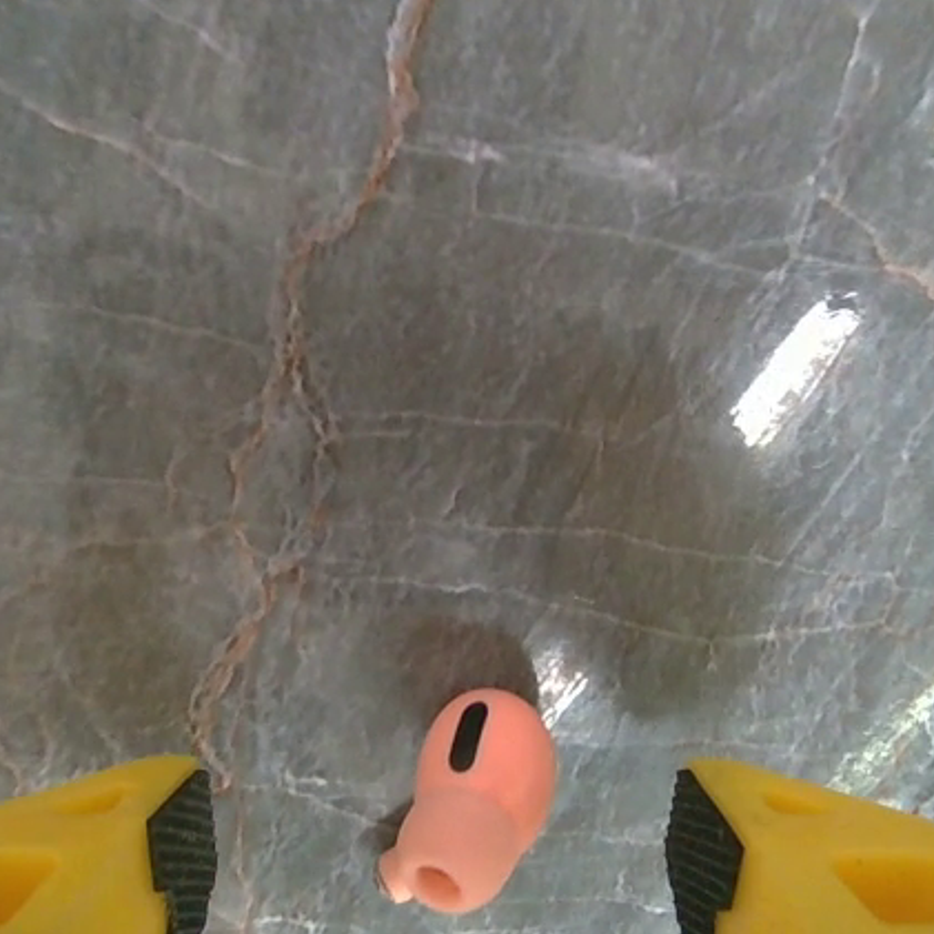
- fingertip-to-salmon-orange stemmed plastic earbud lateral offset: Right by 0.3 cm
